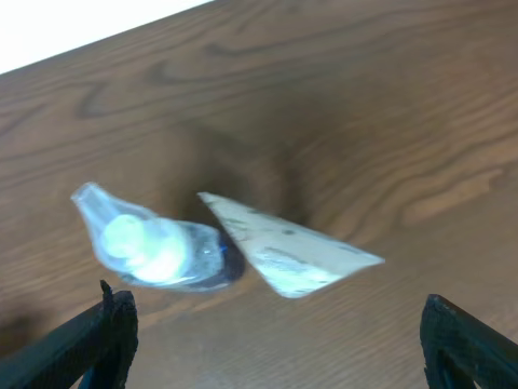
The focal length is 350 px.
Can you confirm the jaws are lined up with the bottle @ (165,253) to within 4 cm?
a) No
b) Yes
a)
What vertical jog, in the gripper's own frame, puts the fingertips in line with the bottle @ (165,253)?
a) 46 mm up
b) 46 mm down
b)
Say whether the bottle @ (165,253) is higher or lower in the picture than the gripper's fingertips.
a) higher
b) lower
a)
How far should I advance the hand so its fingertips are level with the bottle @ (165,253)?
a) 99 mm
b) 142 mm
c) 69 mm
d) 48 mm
a)
